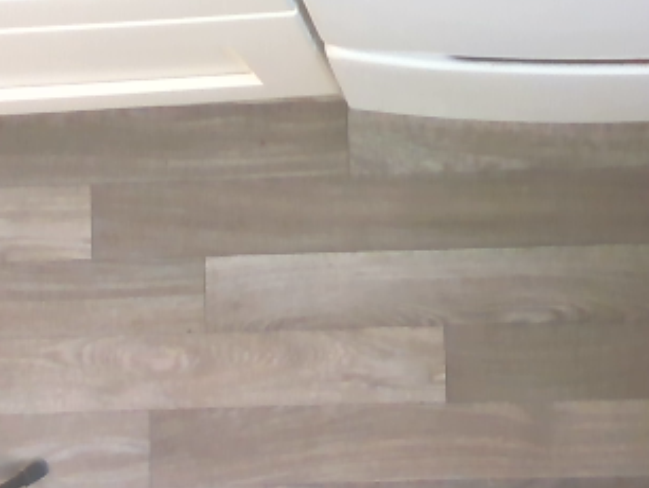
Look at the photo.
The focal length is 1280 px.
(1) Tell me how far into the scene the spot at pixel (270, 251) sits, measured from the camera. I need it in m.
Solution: 1.124
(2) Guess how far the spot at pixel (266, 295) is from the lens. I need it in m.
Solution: 1.124
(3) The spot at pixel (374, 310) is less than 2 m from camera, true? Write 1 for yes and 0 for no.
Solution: 1
